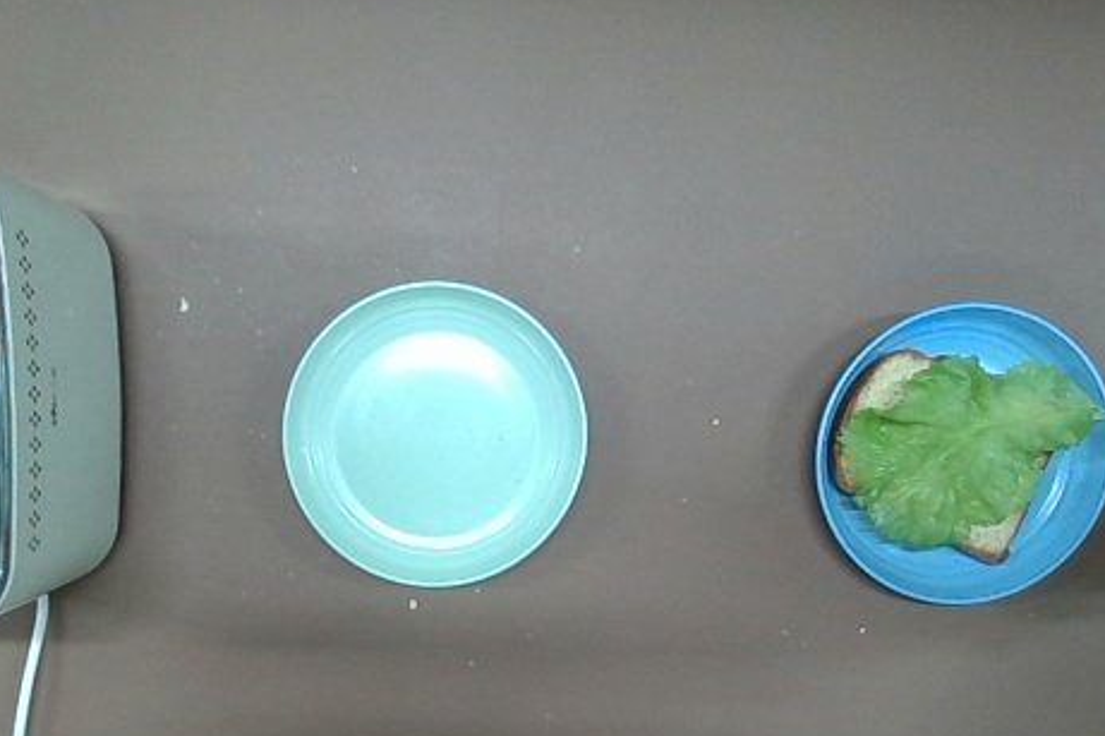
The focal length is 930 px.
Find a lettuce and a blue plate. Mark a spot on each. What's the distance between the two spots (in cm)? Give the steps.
Lettuce: pixel (947, 461), depth: about 59.4 cm
Blue plate: pixel (1005, 336), depth: about 60.9 cm
Gap across the image: about 9.5 cm
Depth gap = 60.9 - 59.4 = 1.5 cm
Total distance = sqrt(gap across the image^2 + depth gap^2) = sqrt(9.5^2 + 1.5^2) = 9.6 cm
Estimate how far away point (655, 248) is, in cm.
61.4
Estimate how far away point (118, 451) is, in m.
0.610
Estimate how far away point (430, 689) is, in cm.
65.1
